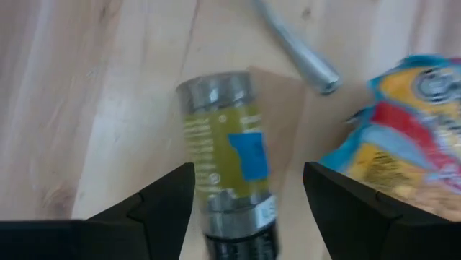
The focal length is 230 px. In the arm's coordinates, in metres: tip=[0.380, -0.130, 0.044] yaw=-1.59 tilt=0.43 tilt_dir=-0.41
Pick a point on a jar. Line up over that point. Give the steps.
Jar: pixel (226, 156)
Spot straight below the gripper: (249, 170)
Error right in the picture ≈ -0.011 m
Error up in the picture ≈ 0.008 m
Picture right, in the arm's axes = (cos(yaw), sin(yaw)) = (cos(-1.59), sin(-1.59)) = (-0.019, -1.000)
Picture up, in the arm's axes = (-sin(yaw), cos(yaw)) = (1.000, -0.019)
Move = error right * picture right + error up * picture up = -0.011 * (-0.019, -1.000) + 0.008 * (1.000, -0.019) = (0.008, 0.011) m
New position = tip + move = (0.380, -0.130) + (0.008, 0.011) = (0.388, -0.119) m
Distance to move = sqrt(0.008^2 + 0.011^2) = 0.014 m
Lined up to begin with (within 0.02 m)? 0.014 < 0.02, so yes
